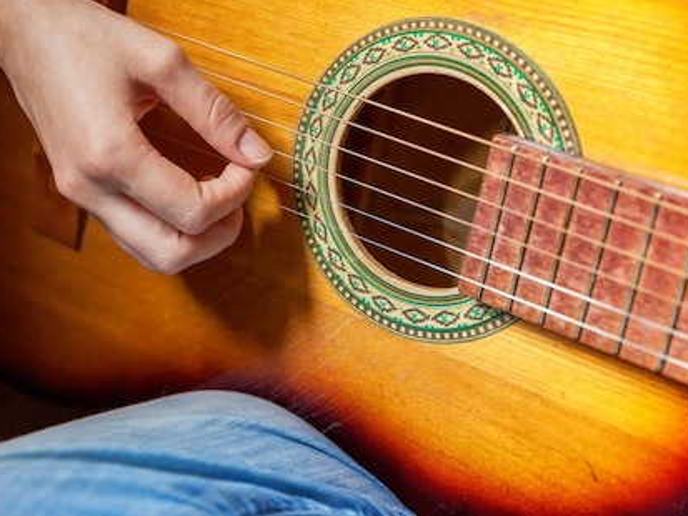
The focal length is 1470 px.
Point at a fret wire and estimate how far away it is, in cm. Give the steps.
Position in the image: (640, 265)
Endpoints: (622, 337), (658, 193)
Span in pixels = √((658 − 622)² + (337 − 193)²) = 148 px
Actual span ≈ 5.0 cm
Distance from the camera = focal length × actual span / span in pixels = 1470 × 5.0 / 148 = 49.7 cm
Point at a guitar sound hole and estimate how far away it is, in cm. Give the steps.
Position in the image: (417, 173)
Endpoints: (400, 277), (433, 74)
Span in pixels = √((433 − 400)² + (277 − 74)²) = 206 px
Actual span ≈ 8.6 cm
Distance from the camera = focal length × actual span / span in pixels = 1470 × 8.6 / 206 = 61.4 cm
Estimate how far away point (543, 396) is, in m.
0.533
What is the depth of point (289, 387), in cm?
58.8
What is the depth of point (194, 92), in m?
0.556
